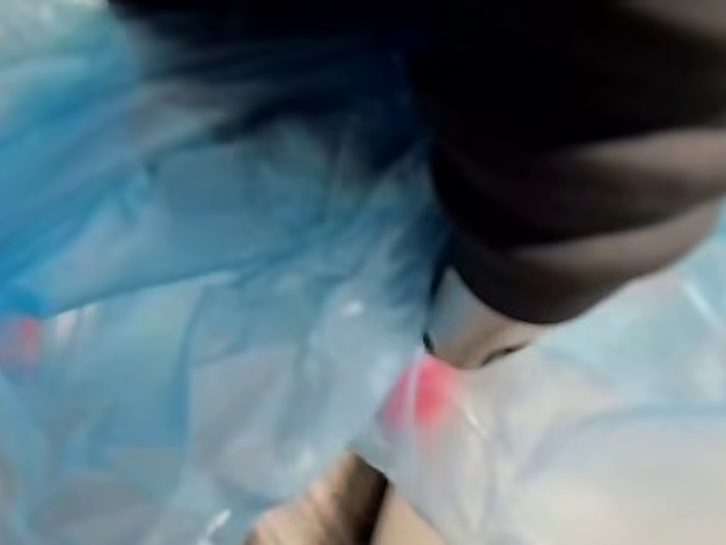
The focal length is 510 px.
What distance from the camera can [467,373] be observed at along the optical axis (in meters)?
0.130

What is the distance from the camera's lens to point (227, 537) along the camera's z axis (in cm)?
10.6

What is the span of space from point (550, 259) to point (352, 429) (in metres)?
0.054

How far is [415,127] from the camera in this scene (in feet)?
0.333

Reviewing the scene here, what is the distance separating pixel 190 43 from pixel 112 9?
0.027 m

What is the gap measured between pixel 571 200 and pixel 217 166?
83 millimetres

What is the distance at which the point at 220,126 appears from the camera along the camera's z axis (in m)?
0.118

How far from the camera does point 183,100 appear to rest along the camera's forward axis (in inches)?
4.77

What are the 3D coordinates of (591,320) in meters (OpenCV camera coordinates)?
(0.062, 0.013, 0.139)

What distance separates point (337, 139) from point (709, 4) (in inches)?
2.99

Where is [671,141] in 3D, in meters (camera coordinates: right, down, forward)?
(0.029, -0.012, 0.050)

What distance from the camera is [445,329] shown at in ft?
0.307

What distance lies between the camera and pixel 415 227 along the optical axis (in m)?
0.099

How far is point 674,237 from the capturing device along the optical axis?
0.063 metres

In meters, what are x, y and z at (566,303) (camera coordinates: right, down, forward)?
(0.029, 0.004, 0.073)

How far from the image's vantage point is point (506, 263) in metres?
0.069
